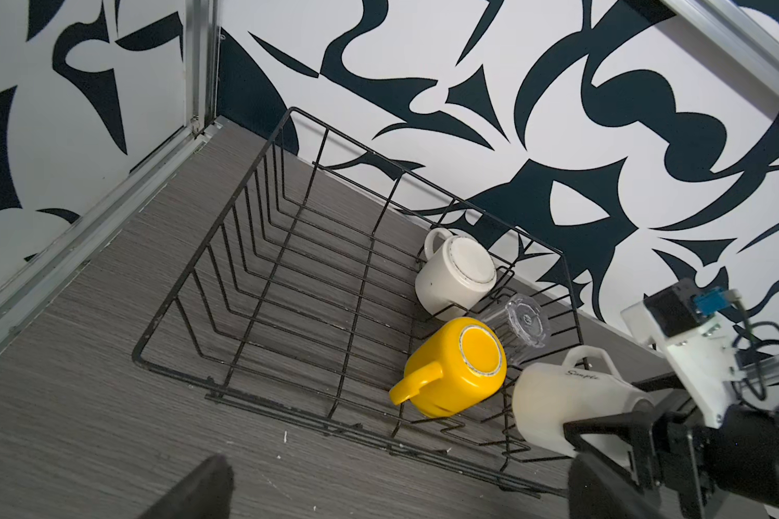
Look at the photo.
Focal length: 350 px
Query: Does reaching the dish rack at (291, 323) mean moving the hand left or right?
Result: left
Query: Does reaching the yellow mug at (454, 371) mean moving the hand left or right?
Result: right
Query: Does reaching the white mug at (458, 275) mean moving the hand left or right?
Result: right
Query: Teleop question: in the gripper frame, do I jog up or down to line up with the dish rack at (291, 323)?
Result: down
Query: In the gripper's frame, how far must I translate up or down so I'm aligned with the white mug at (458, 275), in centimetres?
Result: down: 9.9
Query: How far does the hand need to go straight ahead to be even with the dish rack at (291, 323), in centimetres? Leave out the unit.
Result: 27.9
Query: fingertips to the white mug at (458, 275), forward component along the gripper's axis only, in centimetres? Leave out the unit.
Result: 32.0
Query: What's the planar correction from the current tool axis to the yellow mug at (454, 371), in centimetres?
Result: right: 5.8; down: 13.1
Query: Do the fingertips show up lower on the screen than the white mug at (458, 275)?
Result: yes
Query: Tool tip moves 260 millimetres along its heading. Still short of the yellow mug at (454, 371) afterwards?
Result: no
